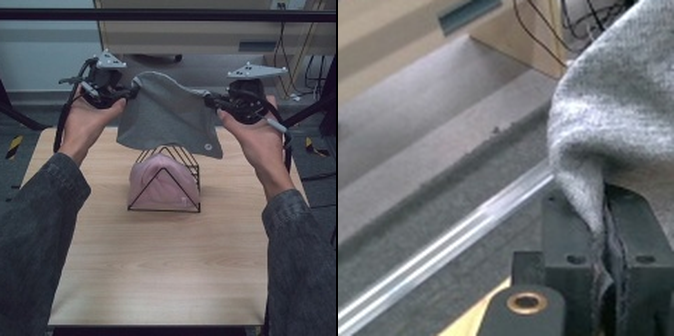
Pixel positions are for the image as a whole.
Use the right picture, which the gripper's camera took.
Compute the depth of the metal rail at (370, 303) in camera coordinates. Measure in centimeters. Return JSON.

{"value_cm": 119.8}

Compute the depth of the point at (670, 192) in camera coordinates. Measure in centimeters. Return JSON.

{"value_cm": 11.7}

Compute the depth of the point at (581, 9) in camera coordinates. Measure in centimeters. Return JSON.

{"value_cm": 193.5}

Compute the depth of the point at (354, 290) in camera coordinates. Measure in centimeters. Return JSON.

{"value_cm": 123.7}

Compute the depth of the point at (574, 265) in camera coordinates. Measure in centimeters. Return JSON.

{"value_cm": 7.9}

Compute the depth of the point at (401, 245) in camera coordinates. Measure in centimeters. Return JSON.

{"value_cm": 131.1}

